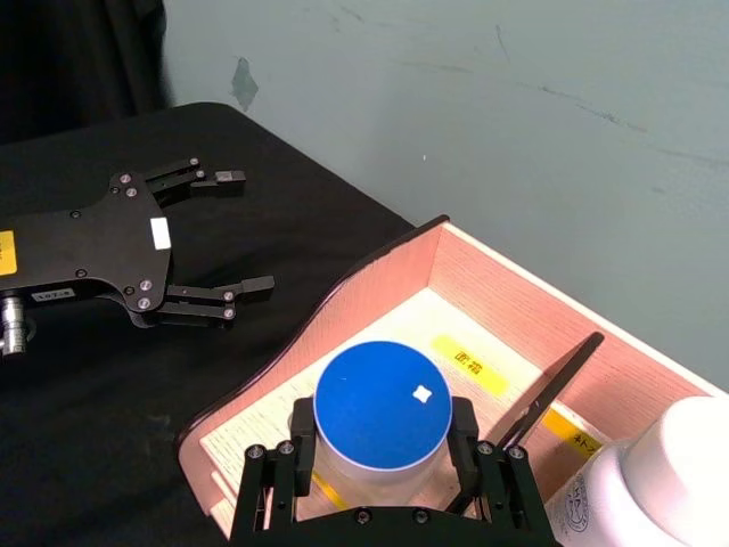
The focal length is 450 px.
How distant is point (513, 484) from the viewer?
0.127 metres

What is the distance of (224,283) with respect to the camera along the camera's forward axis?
41.4cm

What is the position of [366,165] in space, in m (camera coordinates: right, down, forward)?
(0.005, -0.128, 0.532)

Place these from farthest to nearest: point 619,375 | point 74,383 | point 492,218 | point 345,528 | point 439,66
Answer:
point 492,218 > point 439,66 > point 74,383 > point 619,375 > point 345,528

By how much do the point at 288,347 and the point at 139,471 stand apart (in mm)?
147

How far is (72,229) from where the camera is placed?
0.767 ft

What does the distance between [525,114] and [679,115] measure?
10.8 centimetres

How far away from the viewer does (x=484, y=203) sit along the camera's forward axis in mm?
430

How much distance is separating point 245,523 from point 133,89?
2.763 feet

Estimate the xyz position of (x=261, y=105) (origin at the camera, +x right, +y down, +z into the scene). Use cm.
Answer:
(-14.4, -24.1, 64.0)

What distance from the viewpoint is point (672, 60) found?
27.9cm

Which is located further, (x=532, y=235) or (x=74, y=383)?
(x=532, y=235)

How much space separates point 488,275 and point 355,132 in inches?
12.37

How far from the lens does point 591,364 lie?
238mm

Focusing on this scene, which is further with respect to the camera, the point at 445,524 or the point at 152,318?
the point at 152,318

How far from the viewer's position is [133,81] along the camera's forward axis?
2.487ft

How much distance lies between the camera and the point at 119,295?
23.6 centimetres

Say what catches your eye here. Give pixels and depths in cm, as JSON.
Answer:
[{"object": "white-capped bottle", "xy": [672, 467], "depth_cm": 11.6}, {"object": "dark divider", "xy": [547, 393], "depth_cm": 19.7}]
